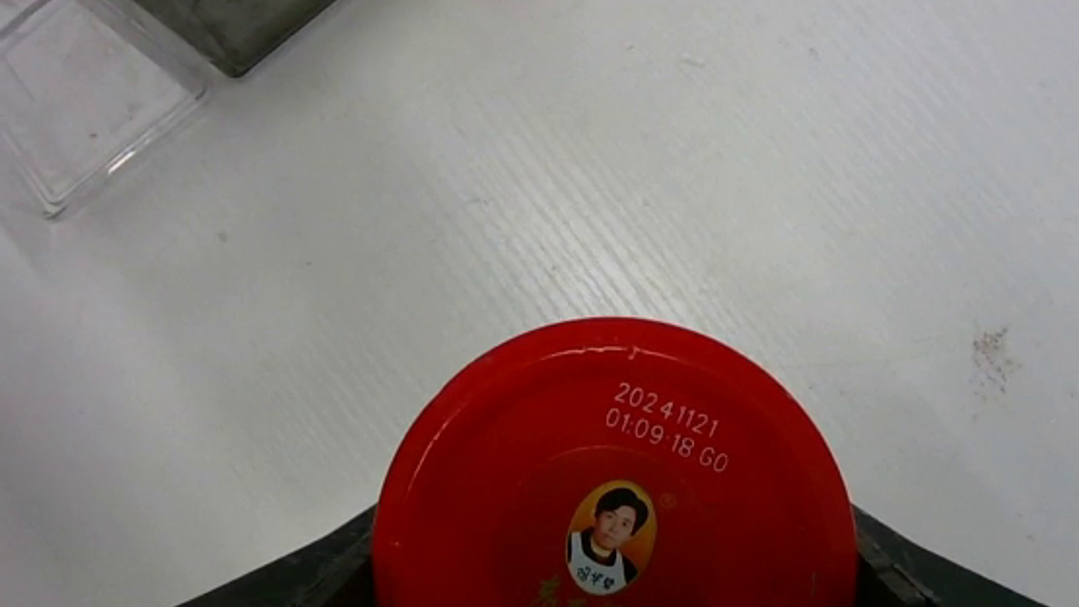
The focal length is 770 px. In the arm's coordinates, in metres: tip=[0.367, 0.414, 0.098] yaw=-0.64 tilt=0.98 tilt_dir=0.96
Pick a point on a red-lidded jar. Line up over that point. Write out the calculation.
Red-lidded jar: at (615, 559)
Spot straight below the gripper: (615, 497)
Offset right in the picture ≈ 0.003 m
Offset up in the picture ≈ -0.007 m
Picture right, in the arm's axes = (cos(yaw), sin(yaw)) = (cos(-0.64), sin(-0.64)) = (0.802, -0.597)
Picture up, in the arm's axes = (-sin(yaw), cos(yaw)) = (0.597, 0.802)
Move = offset right × picture right + offset up × picture up = 0.003 × (0.802, -0.597) + (-0.007) × (0.597, 0.802) = (-0.002, -0.007) m
Goal = tip + move = (0.367, 0.414) + (-0.002, -0.007) = (0.365, 0.407) m
Distance to move = √((-0.002)² + (-0.007)²) = 0.007 m
Already lined up (within 0.02 m)? 0.007 < 0.02, so yes
